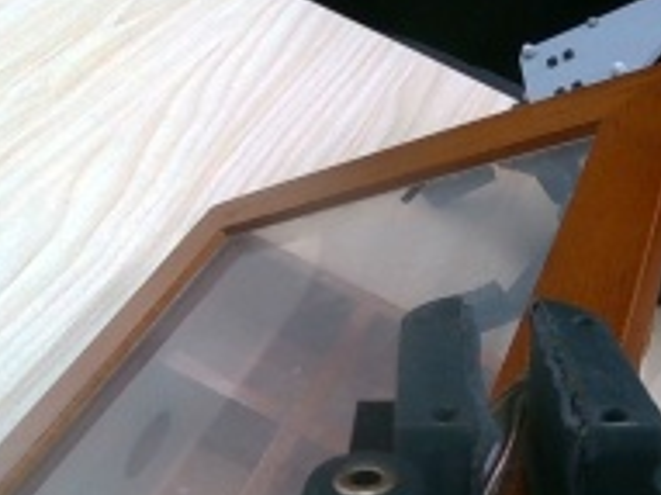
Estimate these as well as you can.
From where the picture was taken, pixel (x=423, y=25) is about 64.2 cm away.
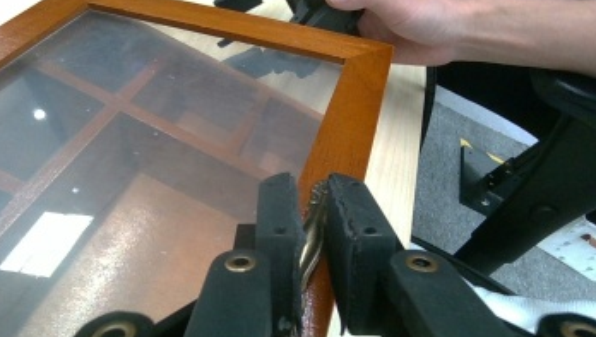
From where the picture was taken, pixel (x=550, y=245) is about 142.9 cm away.
